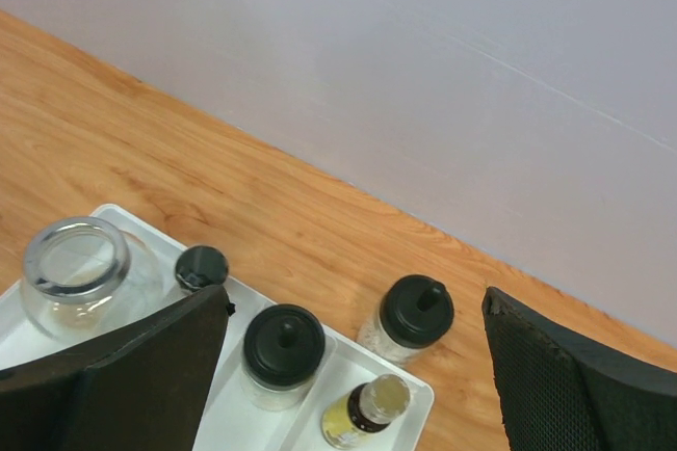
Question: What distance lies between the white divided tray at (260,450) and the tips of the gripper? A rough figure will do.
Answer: ~31 cm

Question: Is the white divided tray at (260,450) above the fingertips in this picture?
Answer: no

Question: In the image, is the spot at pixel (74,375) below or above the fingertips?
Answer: below

